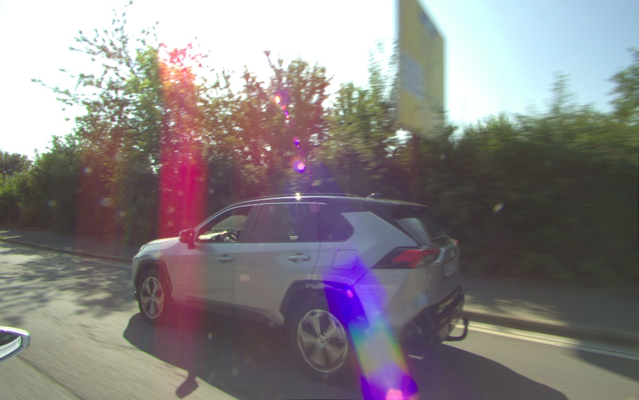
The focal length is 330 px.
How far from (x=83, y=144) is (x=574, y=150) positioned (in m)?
21.2

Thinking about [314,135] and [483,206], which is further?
[314,135]

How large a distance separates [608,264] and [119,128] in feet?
48.1

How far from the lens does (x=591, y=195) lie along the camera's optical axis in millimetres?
6023

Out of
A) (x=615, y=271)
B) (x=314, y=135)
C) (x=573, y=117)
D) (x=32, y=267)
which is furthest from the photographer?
(x=314, y=135)

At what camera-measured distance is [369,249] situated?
2767mm

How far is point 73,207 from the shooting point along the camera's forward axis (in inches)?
694

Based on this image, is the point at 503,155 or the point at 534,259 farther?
the point at 503,155

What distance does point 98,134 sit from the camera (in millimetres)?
15033

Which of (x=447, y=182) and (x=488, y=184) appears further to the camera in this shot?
(x=447, y=182)

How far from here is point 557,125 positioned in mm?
7595

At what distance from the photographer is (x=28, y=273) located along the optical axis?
798 cm

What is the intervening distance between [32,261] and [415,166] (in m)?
11.7

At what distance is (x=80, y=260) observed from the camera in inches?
405

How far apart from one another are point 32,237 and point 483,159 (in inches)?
797

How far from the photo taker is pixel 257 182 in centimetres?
1073

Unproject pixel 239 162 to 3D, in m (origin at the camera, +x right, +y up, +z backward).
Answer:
(-3.10, 1.60, -12.53)

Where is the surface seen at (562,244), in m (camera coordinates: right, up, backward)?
(4.69, -0.72, -6.30)

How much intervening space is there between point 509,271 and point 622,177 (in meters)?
2.52

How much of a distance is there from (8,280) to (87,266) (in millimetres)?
2192

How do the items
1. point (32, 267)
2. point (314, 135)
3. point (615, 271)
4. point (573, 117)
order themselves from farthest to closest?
point (314, 135) → point (32, 267) → point (573, 117) → point (615, 271)

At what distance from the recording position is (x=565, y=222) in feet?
20.4

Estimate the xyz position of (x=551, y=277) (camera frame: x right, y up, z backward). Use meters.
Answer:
(4.41, -1.30, -6.21)
